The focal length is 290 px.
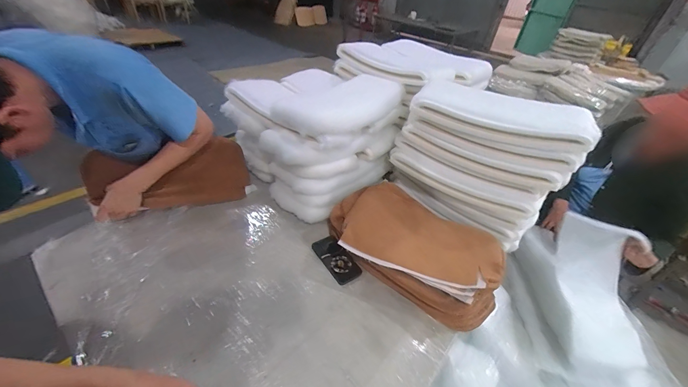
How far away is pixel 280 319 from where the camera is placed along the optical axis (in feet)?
2.317

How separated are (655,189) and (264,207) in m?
1.487

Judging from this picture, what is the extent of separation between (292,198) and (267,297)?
32.0 centimetres

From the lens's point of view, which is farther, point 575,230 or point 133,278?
point 575,230

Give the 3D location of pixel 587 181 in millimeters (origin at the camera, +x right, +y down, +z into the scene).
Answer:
(1093, -52, 1303)

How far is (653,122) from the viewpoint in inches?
42.31

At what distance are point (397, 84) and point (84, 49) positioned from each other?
82.8 cm

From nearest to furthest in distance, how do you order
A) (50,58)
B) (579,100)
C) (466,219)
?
(50,58) < (466,219) < (579,100)

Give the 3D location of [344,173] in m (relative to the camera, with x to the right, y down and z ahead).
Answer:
(0.002, -0.065, 0.955)

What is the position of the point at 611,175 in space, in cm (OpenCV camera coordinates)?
(113.6, -7.8, 122.9)

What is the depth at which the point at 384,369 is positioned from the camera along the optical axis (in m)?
0.644

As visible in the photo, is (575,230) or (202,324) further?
(575,230)

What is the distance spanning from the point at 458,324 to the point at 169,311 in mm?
708

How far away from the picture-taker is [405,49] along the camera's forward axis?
1.192 meters

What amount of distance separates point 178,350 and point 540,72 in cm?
283.1

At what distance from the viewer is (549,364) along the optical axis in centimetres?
103.8

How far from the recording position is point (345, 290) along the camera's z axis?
0.787 meters

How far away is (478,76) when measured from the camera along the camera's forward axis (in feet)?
3.747

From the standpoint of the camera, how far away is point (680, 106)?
39.70 inches

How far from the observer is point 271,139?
0.913 meters

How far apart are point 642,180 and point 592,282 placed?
489mm

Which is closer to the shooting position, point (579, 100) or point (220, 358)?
point (220, 358)

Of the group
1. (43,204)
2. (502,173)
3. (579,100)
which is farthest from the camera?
(579,100)
